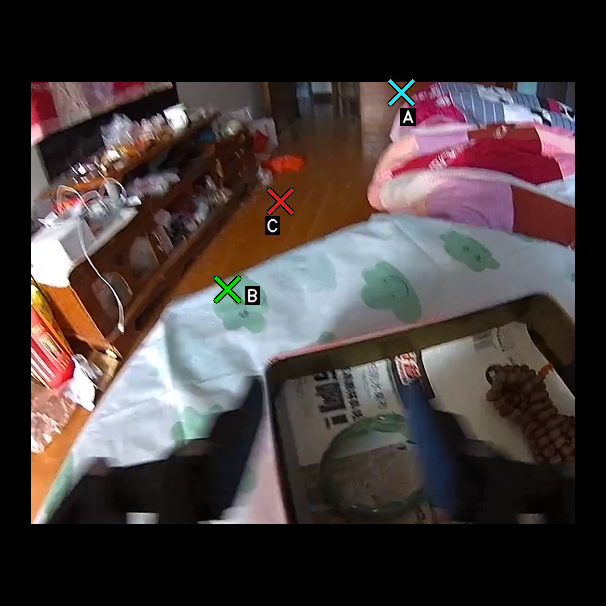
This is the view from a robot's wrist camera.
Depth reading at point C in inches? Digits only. 69.1
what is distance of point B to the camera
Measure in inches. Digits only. 10.9
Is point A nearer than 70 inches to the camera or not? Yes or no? No.
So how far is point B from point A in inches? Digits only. 111.2
